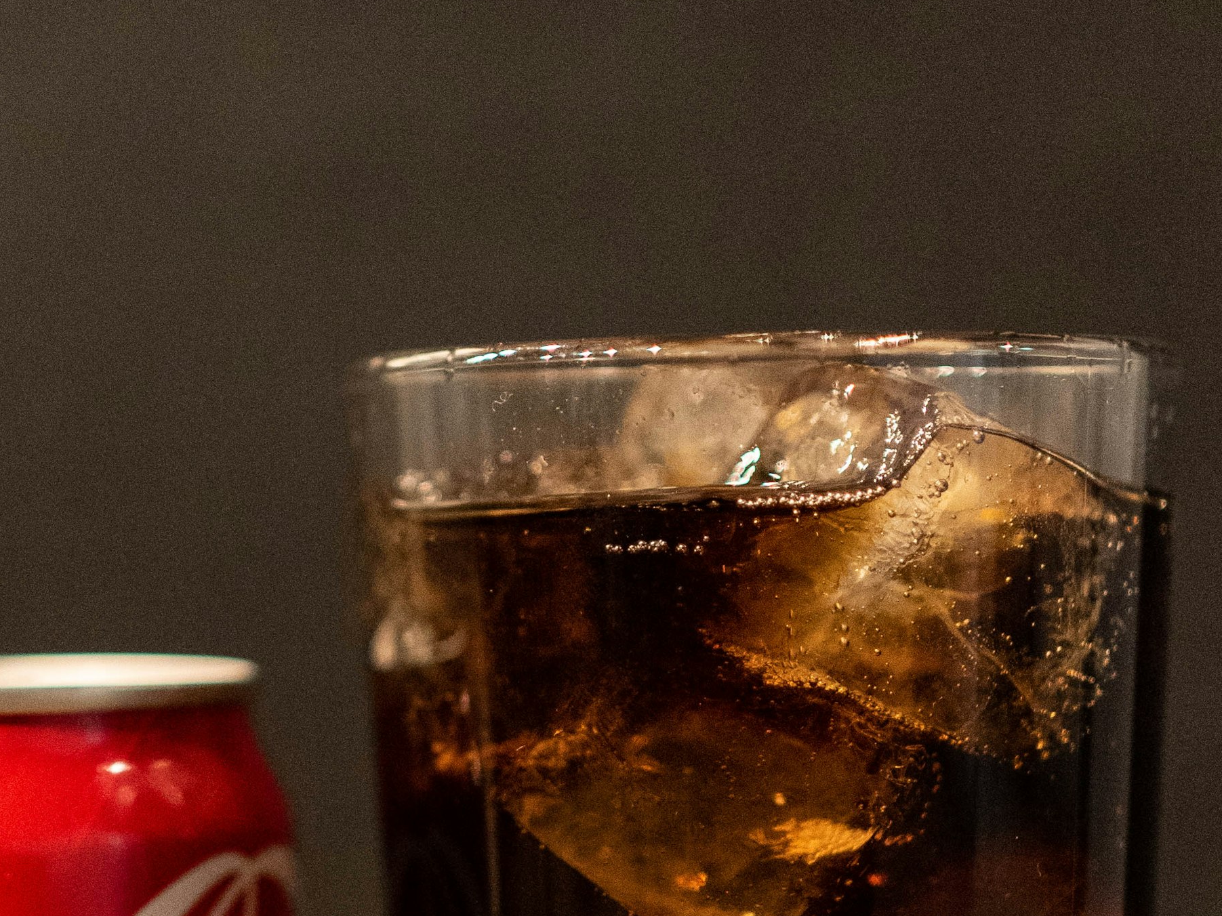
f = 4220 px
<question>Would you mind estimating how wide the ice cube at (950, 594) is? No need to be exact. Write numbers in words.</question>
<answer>Four centimetres.</answer>
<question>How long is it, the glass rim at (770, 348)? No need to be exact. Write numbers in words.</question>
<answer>Seven centimetres.</answer>
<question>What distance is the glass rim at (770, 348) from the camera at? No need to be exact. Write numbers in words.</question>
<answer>Thirty-eight centimetres.</answer>
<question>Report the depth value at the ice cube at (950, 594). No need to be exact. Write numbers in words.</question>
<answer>Thirty-eight centimetres.</answer>
